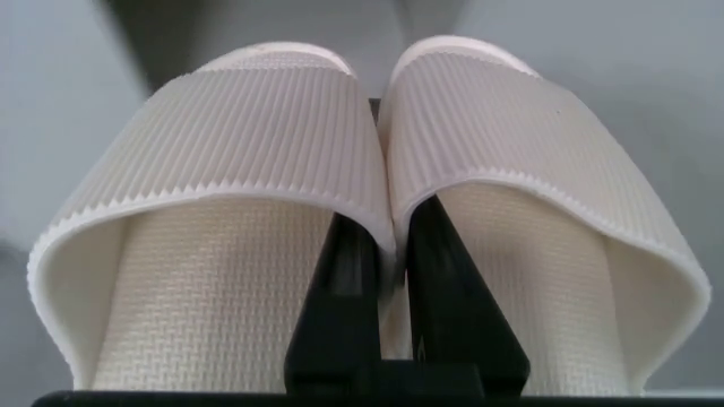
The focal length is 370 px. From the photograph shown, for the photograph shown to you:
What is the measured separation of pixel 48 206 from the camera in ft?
1.387
